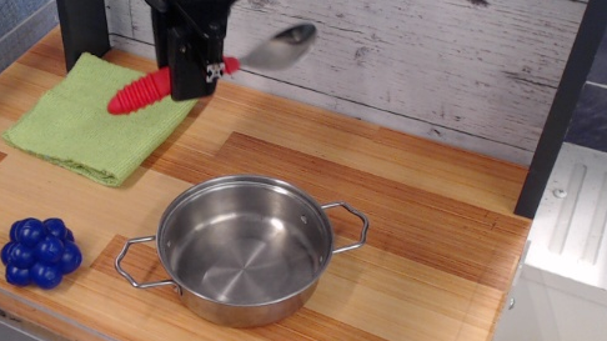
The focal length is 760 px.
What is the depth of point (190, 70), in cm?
43.7
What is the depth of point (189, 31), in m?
0.411
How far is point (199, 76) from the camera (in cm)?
44.2
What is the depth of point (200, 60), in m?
0.404
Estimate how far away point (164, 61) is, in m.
0.468
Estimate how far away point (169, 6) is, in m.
0.442
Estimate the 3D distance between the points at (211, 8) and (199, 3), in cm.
0.8
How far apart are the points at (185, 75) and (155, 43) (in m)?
0.038
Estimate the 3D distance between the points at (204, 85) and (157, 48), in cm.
3.9
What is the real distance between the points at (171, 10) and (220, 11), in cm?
5.1
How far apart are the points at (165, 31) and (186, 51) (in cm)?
4.5
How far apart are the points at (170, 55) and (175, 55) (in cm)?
1.0
